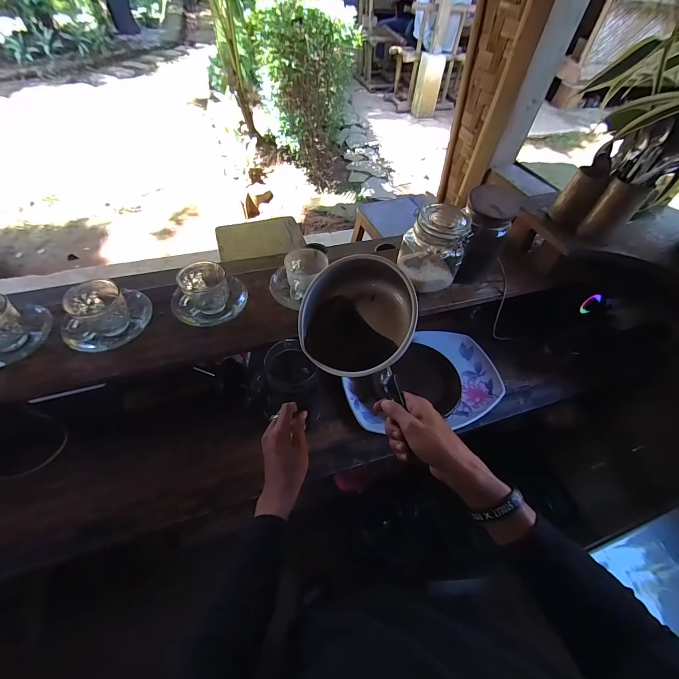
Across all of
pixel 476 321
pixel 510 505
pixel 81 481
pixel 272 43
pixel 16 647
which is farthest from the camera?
pixel 272 43

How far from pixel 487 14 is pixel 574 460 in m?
1.532

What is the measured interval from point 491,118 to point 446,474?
124.4 centimetres

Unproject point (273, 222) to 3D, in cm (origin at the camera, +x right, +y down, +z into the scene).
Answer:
(-24.6, -43.3, 119.1)

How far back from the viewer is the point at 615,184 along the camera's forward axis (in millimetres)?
597

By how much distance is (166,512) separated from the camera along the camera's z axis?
535 millimetres

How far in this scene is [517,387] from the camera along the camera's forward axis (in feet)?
2.391

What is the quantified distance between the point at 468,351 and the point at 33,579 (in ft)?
4.929

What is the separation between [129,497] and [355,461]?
39.2 cm

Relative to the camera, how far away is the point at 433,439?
0.361 metres

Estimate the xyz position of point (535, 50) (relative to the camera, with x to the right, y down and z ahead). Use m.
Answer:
(0.560, -0.828, 0.923)

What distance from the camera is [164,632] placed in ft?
3.693

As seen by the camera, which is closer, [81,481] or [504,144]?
[81,481]

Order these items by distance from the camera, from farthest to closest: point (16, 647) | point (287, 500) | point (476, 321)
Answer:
point (16, 647)
point (476, 321)
point (287, 500)

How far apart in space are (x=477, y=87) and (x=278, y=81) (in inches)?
68.17

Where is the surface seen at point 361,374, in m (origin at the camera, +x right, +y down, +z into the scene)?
(0.032, 0.052, 0.487)

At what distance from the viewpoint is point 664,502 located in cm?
90.7

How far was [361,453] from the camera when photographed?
631 mm

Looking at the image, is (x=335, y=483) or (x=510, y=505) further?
(x=335, y=483)

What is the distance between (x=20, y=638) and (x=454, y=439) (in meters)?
1.506

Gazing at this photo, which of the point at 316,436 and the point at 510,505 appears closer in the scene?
the point at 510,505

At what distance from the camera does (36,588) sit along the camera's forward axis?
1.027m

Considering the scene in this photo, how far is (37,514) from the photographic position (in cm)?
53.1
